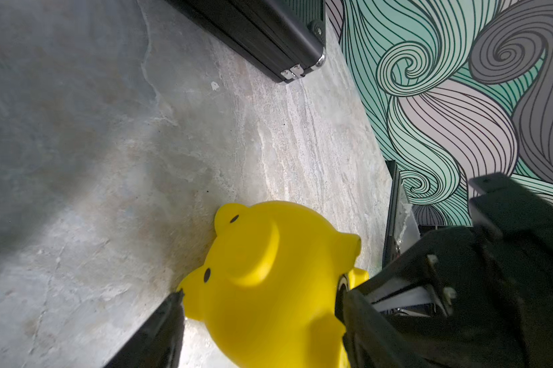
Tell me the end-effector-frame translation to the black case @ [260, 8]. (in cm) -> Travel 0.3 cm to the left, 11.7 cm up and 15.6 cm forward.
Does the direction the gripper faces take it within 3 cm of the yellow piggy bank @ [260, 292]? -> Yes.
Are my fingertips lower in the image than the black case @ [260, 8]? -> Yes.
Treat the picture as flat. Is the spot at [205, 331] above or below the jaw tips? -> In the picture, the spot at [205, 331] is below the jaw tips.
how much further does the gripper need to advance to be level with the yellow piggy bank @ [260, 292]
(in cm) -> 1.6 cm ahead.
